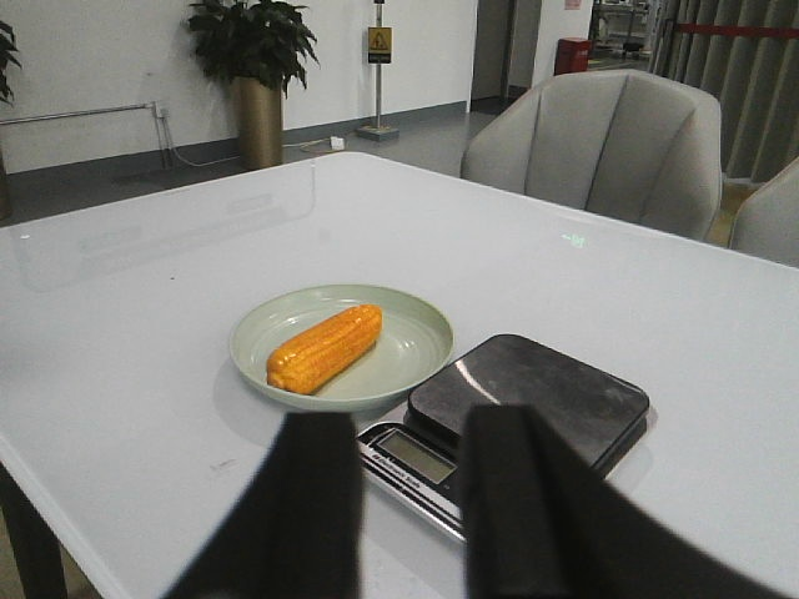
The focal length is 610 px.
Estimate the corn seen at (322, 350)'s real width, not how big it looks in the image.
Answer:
Approx. 0.044 m.
